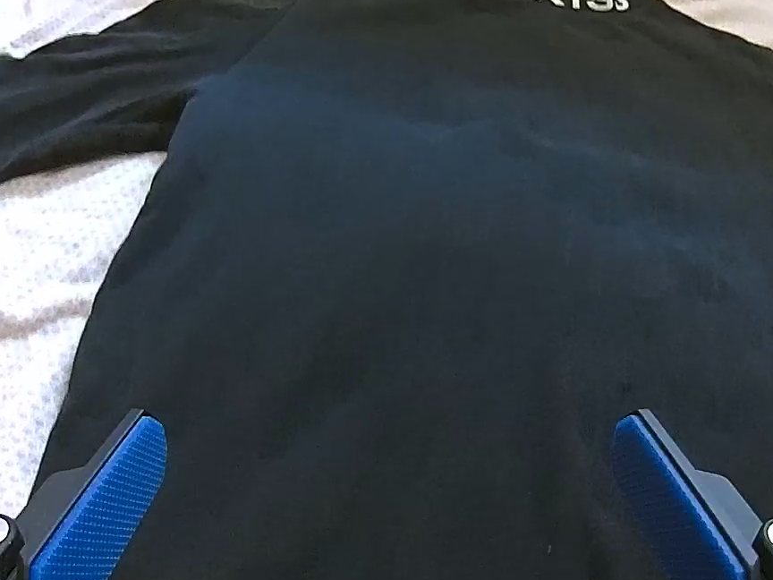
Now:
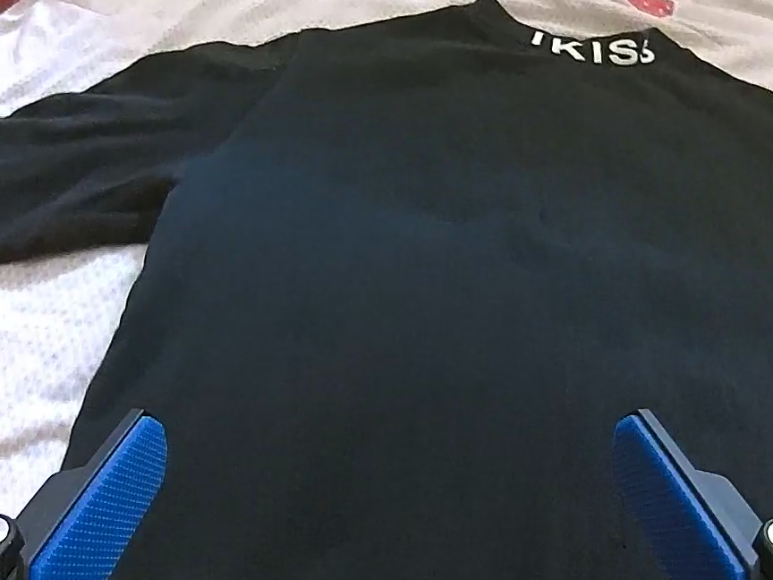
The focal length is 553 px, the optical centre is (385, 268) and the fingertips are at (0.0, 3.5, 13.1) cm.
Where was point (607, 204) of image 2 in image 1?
[590, 118]
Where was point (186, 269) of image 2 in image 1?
[205, 161]
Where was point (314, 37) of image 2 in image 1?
out of view
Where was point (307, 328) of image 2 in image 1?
[319, 208]
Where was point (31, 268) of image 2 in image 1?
[51, 177]
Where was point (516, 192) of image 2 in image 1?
[507, 106]
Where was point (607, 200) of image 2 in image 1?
[590, 115]
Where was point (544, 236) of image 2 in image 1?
[535, 141]
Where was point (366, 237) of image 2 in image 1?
[371, 136]
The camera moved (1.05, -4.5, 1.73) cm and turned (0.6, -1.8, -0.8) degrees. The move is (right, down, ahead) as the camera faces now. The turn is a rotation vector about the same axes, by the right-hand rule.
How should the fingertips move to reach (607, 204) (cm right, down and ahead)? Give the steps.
Same point in image 1: (590, 118)
Lens distortion: too large to triangulate
Depth ≈ 24.6 cm
Right of the camera ≈ 10.5 cm
Down from the camera ≈ -3.0 cm
Offset = (right, down, depth) - fingertips = (10.5, -3.0, 24.6) - (0.0, 3.5, 13.1) = (10.5, -6.5, 11.5) cm
Between the fingers? no
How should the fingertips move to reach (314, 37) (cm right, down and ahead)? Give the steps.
Same point in image 1: out of view, so can't triangulate
Depth ≈ 32.2 cm
Right of the camera ≈ -4.4 cm
Down from the camera ≈ -14.4 cm
Offset = (right, down, depth) - fingertips = (-4.4, -14.4, 32.2) - (0.0, 3.5, 13.1) = (-4.4, -17.9, 19.1) cm
Between the fingers? no
